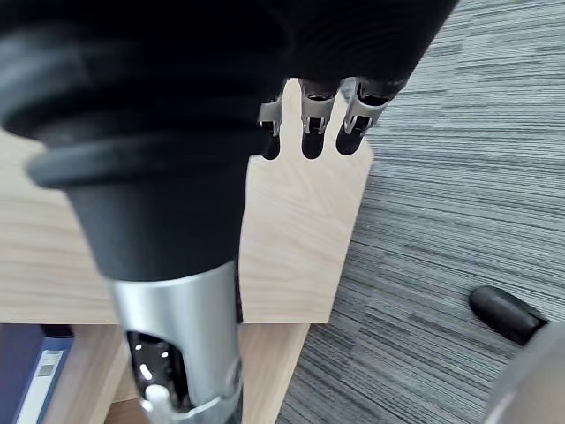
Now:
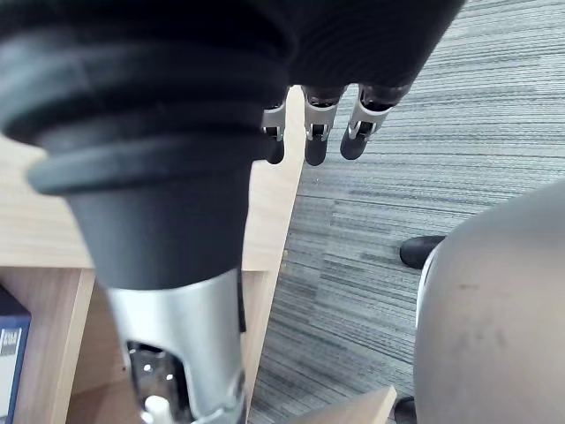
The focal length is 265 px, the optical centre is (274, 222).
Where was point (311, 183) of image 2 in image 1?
[360, 228]
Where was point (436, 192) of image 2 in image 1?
[504, 262]
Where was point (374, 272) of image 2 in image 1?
[422, 338]
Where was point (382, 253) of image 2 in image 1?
[434, 319]
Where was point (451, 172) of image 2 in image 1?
[523, 245]
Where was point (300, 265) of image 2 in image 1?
[338, 313]
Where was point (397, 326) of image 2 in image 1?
[442, 404]
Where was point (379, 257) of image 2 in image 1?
[429, 322]
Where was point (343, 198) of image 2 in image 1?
[395, 250]
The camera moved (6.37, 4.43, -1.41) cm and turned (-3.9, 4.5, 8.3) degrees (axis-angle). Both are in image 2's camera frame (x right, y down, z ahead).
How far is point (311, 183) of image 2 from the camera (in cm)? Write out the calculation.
Same point in image 1: (360, 228)
Lens distortion: small
Without the rotation = (360, 228) rotated by (3.9, -4.5, -8.3) degrees = (336, 199)
Disparity in x = 336 - 311 = 25 px
Pixels from centre = 336 - 274 = 62 px
Depth = (focal length × move right - pixels from centre × move ahead) / disparity = (265 × 6.37 - 62 × (-1.41)) / 25 = (1688.05 - (-87.42)) / 25 = 1775.47 / 25 = 71.0 cm
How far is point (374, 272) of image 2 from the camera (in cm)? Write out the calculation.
Same point in image 1: (422, 338)
Lens distortion: small
Without the rotation = (422, 338) rotated by (3.9, -4.5, -8.3) degrees = (406, 294)
Disparity in x = 406 - 374 = 32 px
Pixels from centre = 406 - 274 = 132 px
Depth = (focal length × move right - pixels from centre × move ahead) / disparity = (265 × 6.37 - 132 × (-1.41)) / 32 = (1688.05 - (-186.12)) / 32 = 1874.17 / 32 = 58.6 cm
